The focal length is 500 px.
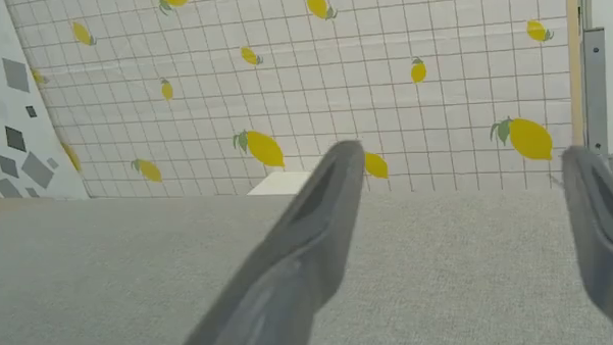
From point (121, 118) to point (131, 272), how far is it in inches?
36.36

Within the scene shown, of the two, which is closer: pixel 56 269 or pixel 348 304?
pixel 348 304

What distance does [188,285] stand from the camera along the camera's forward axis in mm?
450

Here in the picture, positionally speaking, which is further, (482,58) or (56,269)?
(482,58)

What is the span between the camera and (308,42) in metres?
1.026

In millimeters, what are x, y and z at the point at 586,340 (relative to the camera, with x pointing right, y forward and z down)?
(159, 274, 99)

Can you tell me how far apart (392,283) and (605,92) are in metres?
0.797

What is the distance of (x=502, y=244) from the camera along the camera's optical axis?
38.1 centimetres

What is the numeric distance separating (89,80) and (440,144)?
85.2 cm

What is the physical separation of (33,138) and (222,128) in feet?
1.950

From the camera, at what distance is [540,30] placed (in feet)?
2.641

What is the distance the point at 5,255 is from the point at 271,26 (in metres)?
0.620

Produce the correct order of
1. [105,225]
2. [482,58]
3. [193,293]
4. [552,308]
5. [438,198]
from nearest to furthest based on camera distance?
[552,308] < [193,293] < [438,198] < [105,225] < [482,58]

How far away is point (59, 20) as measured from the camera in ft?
4.224

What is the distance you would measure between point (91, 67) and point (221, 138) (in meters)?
0.353

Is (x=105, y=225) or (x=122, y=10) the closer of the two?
(x=105, y=225)

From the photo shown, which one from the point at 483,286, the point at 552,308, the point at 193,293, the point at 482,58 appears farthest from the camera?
the point at 482,58

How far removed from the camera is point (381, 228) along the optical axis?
453mm

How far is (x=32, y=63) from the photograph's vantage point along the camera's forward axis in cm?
139.1

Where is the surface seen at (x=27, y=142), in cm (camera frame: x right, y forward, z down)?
(-71.5, 154.6, -8.7)

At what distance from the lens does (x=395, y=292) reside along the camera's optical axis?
0.363 metres

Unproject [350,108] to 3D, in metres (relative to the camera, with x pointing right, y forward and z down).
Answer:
(0.090, 1.053, -0.130)

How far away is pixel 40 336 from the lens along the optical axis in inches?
17.55
